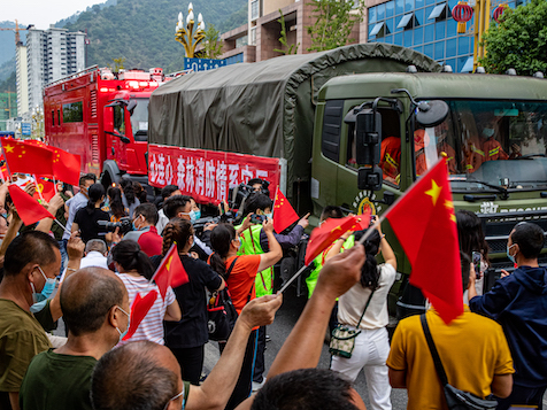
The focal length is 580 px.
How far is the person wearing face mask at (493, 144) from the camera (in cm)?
586.7
